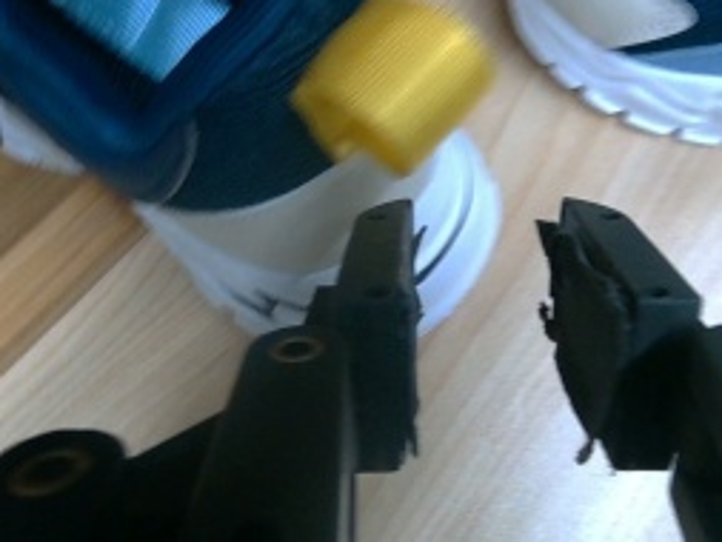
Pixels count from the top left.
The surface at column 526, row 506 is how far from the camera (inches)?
7 inches
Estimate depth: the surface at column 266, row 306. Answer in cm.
17 centimetres
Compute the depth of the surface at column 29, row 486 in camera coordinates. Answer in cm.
6 centimetres
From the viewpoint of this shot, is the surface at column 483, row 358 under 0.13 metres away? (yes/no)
No
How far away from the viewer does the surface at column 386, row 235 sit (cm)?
10 centimetres
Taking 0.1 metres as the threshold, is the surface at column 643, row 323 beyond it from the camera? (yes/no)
No
